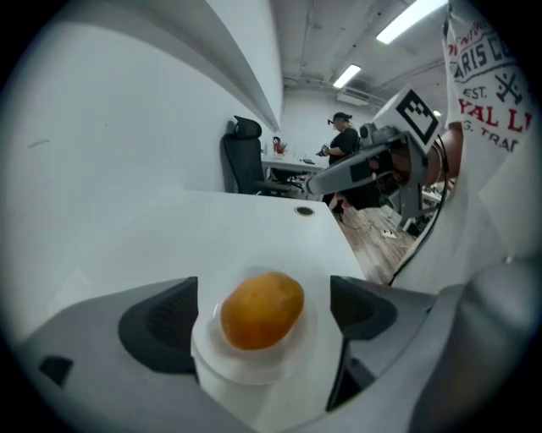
| pixel (163, 158) distance to camera | 0.360m. |
| pixel (216, 172) distance to camera | 0.765m. |
| pixel (294, 250) distance to camera | 0.246m. |
